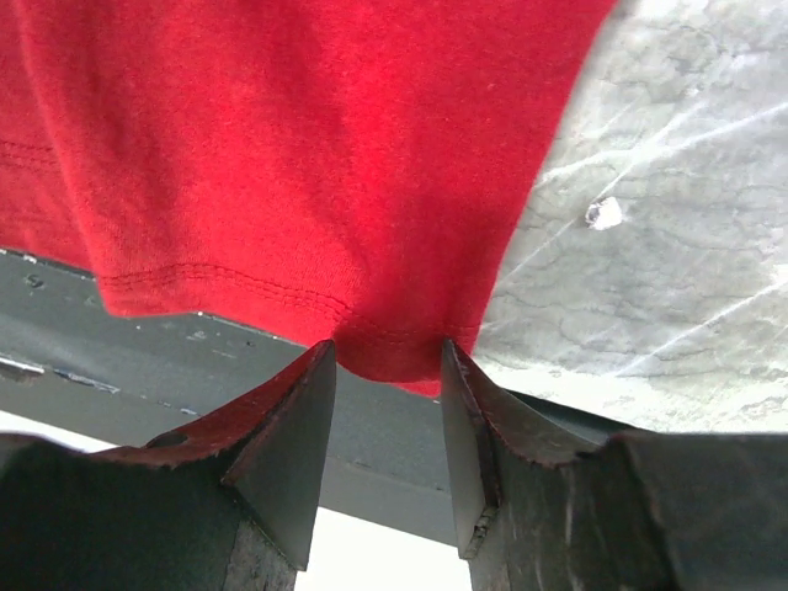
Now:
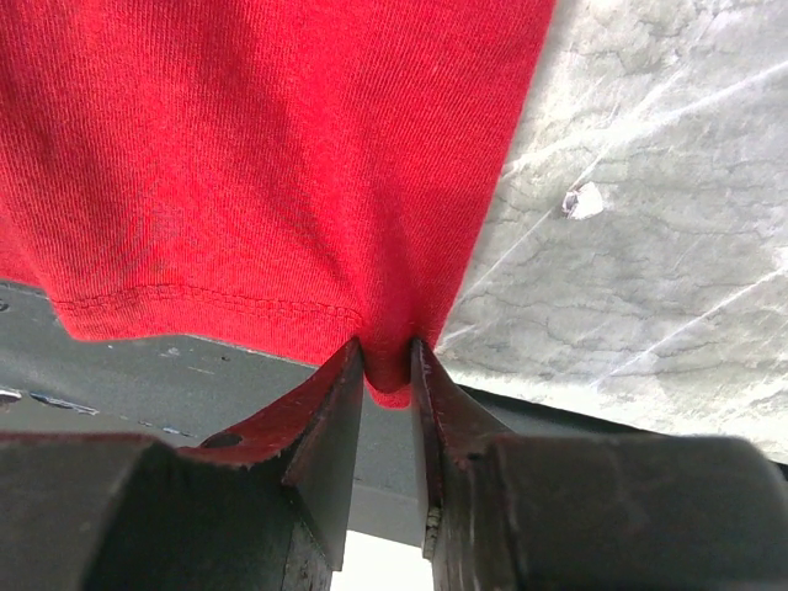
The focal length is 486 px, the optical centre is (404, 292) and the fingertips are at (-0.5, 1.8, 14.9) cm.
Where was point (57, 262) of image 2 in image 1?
[109, 240]
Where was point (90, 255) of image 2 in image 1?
[140, 234]
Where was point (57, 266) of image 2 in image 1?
[109, 244]
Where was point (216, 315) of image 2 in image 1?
[246, 300]
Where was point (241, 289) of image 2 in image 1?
[273, 277]
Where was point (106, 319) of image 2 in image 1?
[143, 295]
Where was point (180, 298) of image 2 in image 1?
[214, 279]
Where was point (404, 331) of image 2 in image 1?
[430, 328]
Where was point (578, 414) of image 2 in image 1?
[581, 411]
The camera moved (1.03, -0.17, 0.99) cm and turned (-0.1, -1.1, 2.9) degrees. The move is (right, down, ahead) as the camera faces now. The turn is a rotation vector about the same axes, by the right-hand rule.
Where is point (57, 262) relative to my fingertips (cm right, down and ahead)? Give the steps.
Match in image 1: (109, 240)
Lens distortion: small
Corrected for the turn = (109, 240) rotated by (0.1, 1.1, -2.9) degrees = (119, 254)
Shift in x = 119 - 57 = 62 px
Pixels from centre = 119 - 404 = -285 px
Depth = (focal length * move right - pixels from centre * move ahead) / shift = (486 * 1.03 - (-285) * 0.99) / 62 = (500.58 - (-282.15)) / 62 = 782.73 / 62 = 12.6 cm
Right of the camera = (x - centre x) * depth / focal length = (57 - 404) * 12.6 / 486 = -9.0 cm
Down from the camera = (y - centre y) * depth / focal length = (262 - 292) * 12.6 / 486 = -0.8 cm
From the fingertips = (right, down, depth) - fingertips = (-9.0, -0.8, 12.6) - (-0.5, 1.8, 14.9) = (-8.5, -2.6, -2.3) cm
Between the fingers? no
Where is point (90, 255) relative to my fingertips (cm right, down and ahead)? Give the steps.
Match in image 1: (140, 234)
Lens distortion: small
Corrected for the turn = (140, 234) rotated by (0.1, 1.1, -2.9) degrees = (149, 247)
Shift in x = 149 - 90 = 59 px
Pixels from centre = 149 - 404 = -255 px
Depth = (focal length * move right - pixels from centre * move ahead) / shift = (486 * 1.03 - (-255) * 0.99) / 59 = (500.58 - (-252.45)) / 59 = 753.03 / 59 = 12.8 cm
Right of the camera = (x - centre x) * depth / focal length = (90 - 404) * 12.8 / 486 = -8.3 cm
Down from the camera = (y - centre y) * depth / focal length = (255 - 292) * 12.8 / 486 = -1.0 cm
From the fingertips = (right, down, depth) - fingertips = (-8.3, -1.0, 12.8) - (-0.5, 1.8, 14.9) = (-7.8, -2.8, -2.1) cm
Between the fingers? no
